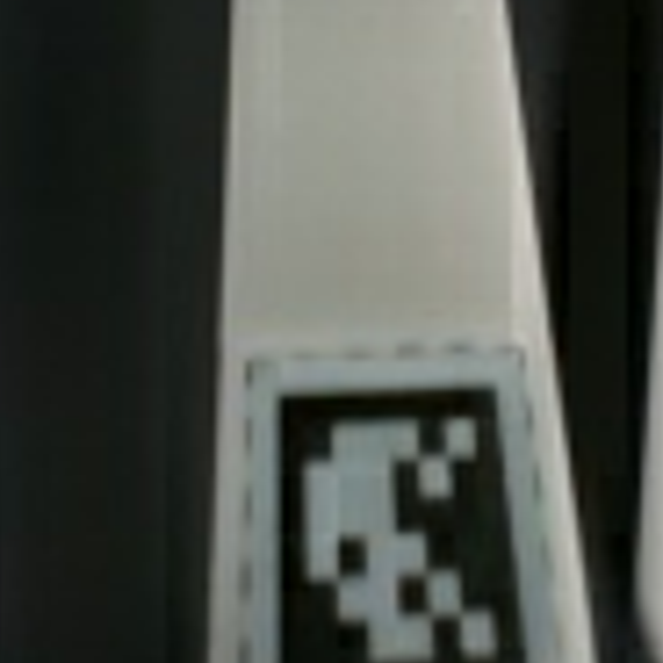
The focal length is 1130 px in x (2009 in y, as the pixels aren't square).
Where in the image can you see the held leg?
(414,407)

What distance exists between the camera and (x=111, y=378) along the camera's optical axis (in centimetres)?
22.8

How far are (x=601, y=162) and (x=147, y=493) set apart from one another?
100mm

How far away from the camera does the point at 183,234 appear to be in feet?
0.740

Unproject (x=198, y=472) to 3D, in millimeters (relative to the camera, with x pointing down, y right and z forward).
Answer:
(16, -27, 232)

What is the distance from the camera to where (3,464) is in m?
0.228

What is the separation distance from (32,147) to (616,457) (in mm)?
124

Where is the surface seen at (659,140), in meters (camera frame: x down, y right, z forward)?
(-0.022, 0.066, 0.231)

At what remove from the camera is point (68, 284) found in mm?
225

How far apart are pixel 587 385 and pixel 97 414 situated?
101 millimetres

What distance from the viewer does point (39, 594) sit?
232 mm

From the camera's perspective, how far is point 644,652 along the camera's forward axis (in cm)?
24.6

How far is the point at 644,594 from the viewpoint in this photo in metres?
0.239

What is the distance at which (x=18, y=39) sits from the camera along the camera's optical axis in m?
0.218
